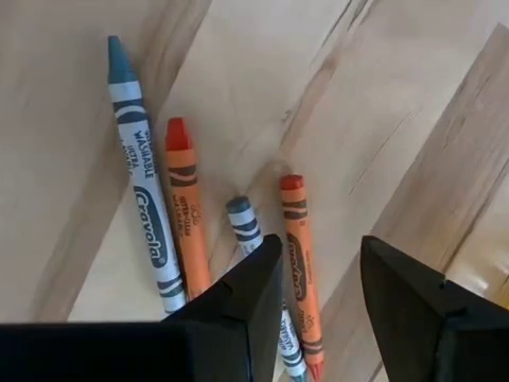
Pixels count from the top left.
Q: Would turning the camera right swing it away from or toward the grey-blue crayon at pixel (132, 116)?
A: Away from.
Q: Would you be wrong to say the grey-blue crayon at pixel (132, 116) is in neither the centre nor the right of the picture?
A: No.
